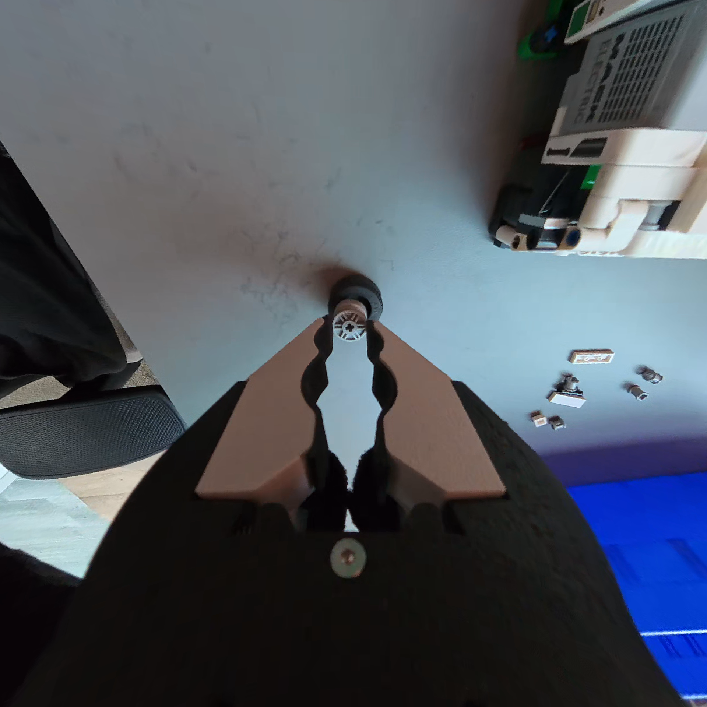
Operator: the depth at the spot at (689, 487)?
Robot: 24.6 centimetres or so.
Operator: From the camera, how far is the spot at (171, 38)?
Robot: 11.3 centimetres or so.
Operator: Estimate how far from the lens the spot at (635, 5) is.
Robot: I'd estimate 7.3 centimetres.
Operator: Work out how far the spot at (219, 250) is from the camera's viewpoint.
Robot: 15.7 centimetres.
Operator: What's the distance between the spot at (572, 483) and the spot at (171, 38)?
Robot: 39.0 centimetres or so.
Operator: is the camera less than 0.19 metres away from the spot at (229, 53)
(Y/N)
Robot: Y
